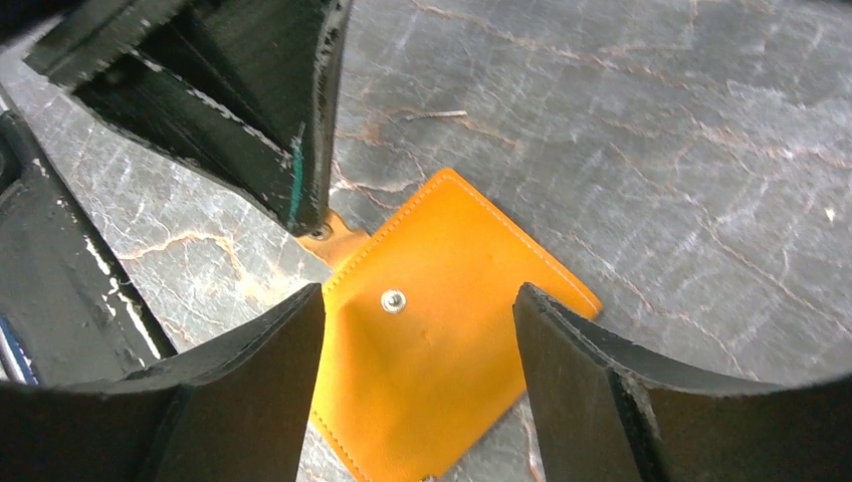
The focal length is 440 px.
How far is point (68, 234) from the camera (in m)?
0.23
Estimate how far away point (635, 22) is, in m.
0.19
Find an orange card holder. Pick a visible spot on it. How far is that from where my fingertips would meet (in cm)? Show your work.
Where the fingertips would meet: pixel (419, 291), depth: about 15.0 cm
Orange card holder: pixel (421, 379), depth: about 16.0 cm
Ahead = object depth - fingertip depth = 16.0 - 15.0 = 1.0 cm
Right of the fingertips: about 0.1 cm
Down from the fingertips: about 3.4 cm
Straight-line distance = sqrt(ahead^2 + right^2 + down^2) = sqrt(1.0^2 + 0.1^2 + 3.4^2) = 3.5 cm
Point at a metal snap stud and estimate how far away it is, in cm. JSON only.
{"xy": [392, 296], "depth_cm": 16.6}
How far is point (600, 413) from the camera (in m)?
0.08
